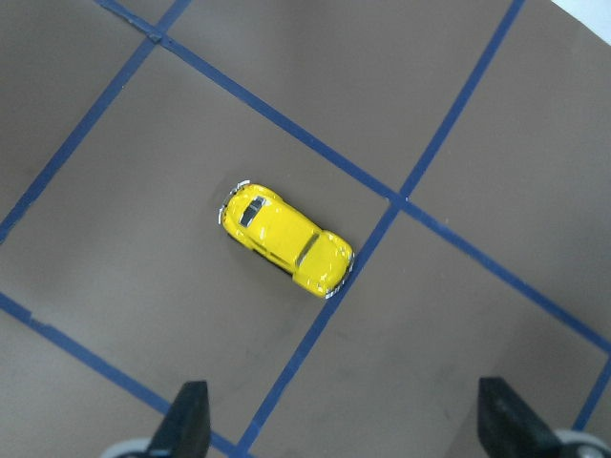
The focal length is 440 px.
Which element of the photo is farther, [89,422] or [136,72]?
[136,72]

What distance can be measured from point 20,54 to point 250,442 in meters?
0.36

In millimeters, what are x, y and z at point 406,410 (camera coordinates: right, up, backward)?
(81, -150, -365)

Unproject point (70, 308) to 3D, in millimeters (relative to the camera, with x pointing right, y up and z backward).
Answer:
(-183, -61, -341)

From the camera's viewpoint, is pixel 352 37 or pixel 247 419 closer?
pixel 247 419

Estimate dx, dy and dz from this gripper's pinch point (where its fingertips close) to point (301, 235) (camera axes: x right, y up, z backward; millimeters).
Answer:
(-16, 53, -167)

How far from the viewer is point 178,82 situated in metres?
0.36

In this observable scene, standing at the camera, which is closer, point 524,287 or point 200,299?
point 200,299

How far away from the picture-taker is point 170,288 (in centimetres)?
35.1

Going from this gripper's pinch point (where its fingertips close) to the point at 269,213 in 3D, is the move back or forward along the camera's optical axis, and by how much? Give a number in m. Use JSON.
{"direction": "forward", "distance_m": 0.166}

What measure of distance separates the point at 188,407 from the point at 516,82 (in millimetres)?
394

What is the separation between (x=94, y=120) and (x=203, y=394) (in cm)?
29.0

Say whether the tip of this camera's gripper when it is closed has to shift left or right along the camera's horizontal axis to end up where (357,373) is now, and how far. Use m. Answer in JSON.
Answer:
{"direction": "right", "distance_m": 0.029}

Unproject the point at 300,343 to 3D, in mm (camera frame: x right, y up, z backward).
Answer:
(-6, -92, -360)

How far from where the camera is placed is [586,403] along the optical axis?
382mm

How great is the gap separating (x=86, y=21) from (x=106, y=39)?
0.072ft

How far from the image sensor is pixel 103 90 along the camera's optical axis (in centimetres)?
35.6

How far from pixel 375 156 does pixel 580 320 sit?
231 millimetres

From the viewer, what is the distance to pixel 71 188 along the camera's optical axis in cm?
34.8

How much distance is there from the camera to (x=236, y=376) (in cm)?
35.2

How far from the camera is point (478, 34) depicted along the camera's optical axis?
39.6 centimetres

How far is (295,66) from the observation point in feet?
1.23

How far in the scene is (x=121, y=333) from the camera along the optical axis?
1.130 ft

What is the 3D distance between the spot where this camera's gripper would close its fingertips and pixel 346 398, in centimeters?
21.6

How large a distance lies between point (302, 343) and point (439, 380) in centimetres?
12.0
